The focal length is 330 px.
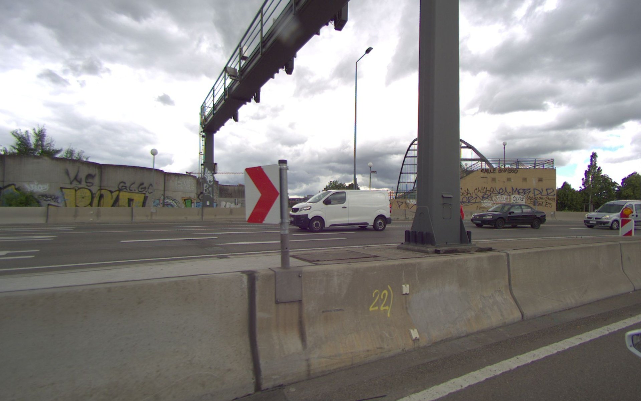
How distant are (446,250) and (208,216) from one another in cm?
1701

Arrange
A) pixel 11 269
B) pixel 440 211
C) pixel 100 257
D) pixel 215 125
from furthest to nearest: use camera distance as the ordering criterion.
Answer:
pixel 215 125 > pixel 100 257 > pixel 11 269 > pixel 440 211

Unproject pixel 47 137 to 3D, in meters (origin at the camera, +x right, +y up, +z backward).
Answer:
(-18.18, 4.13, -21.66)

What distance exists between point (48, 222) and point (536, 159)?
3600 centimetres

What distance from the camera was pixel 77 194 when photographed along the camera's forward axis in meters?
21.0

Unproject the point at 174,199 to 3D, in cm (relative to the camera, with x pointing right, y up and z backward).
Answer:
(-1246, 28, -2755)

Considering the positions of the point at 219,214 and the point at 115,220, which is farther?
the point at 219,214

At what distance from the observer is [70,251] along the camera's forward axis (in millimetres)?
8258

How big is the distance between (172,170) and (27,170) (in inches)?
373

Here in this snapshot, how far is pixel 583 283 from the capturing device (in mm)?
5289

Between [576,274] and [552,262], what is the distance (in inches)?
30.1

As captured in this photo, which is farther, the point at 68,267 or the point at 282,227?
the point at 68,267

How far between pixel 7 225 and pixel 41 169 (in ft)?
24.3

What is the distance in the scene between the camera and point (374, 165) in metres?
32.3

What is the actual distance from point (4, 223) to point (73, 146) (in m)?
10.1

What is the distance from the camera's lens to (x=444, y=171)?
4.65 m

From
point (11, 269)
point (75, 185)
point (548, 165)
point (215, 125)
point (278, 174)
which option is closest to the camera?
point (278, 174)

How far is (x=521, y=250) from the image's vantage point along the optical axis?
4.59 metres

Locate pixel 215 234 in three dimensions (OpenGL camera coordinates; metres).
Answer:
(-4.03, -1.13, -12.35)

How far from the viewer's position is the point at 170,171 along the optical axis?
89.8 feet

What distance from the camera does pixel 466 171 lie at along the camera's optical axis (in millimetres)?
30851

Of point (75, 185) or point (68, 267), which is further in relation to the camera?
point (75, 185)

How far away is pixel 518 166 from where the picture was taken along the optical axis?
3034 cm
